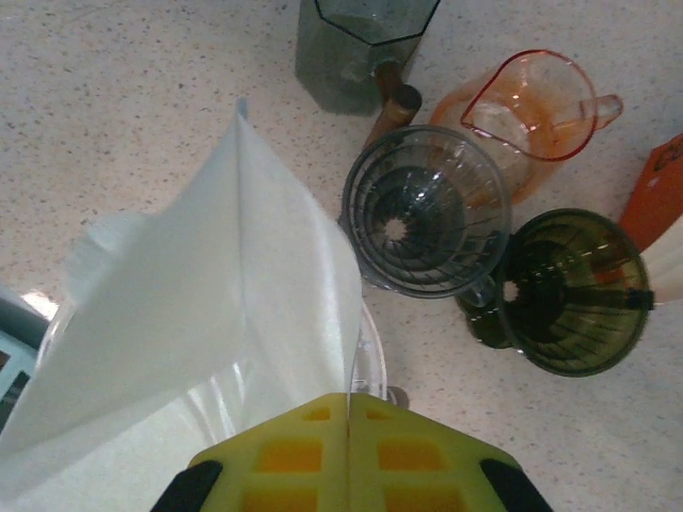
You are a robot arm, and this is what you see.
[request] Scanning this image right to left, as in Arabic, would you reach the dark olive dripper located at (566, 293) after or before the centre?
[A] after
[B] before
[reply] B
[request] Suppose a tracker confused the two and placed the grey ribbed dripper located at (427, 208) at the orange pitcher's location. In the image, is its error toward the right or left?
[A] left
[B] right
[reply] B
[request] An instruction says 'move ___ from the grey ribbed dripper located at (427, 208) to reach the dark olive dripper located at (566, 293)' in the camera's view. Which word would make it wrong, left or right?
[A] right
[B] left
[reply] B
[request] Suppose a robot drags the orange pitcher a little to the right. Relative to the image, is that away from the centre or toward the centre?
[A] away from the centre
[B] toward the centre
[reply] A
